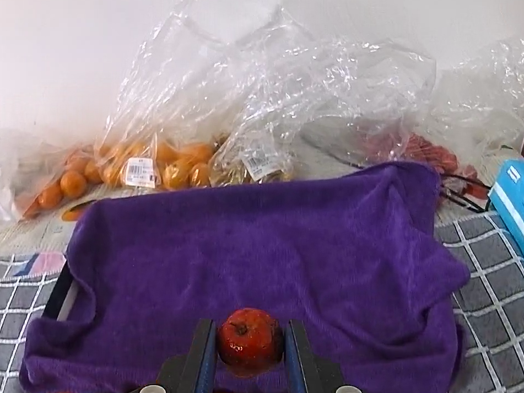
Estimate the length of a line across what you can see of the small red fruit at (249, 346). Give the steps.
Real size ≈ 2.4 cm
Edge pixels: (249, 308), (249, 376)
Apparent size = 376 − 308 = 68 px
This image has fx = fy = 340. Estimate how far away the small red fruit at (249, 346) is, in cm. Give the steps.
Distance from the camera = focal length × real size ÷ apparent size = 340 × 2.4 ÷ 68 = 12.0 cm
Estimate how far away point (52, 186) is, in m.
0.426
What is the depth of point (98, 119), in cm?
46.3
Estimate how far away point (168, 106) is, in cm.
38.8
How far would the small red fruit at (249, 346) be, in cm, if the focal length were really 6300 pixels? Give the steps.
Distance from the camera = focal length × real size ÷ apparent size = 6300 × 2.4 ÷ 68 = 222.4 cm
